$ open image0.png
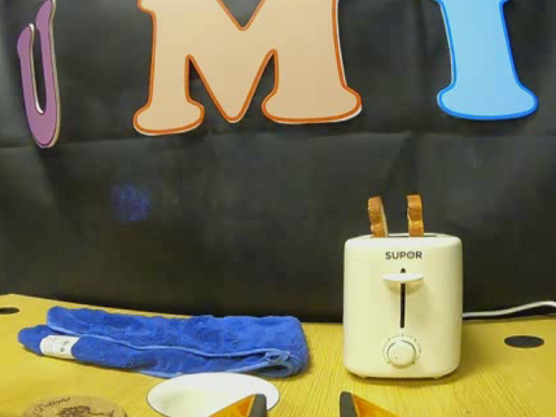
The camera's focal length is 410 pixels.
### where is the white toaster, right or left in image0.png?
right

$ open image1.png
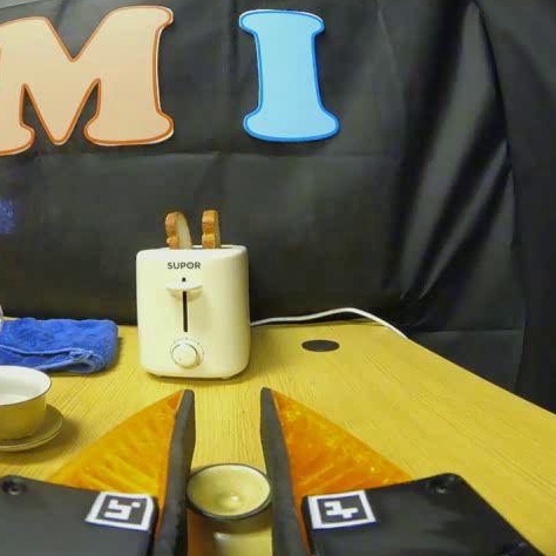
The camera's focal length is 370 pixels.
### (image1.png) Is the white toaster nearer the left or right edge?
left

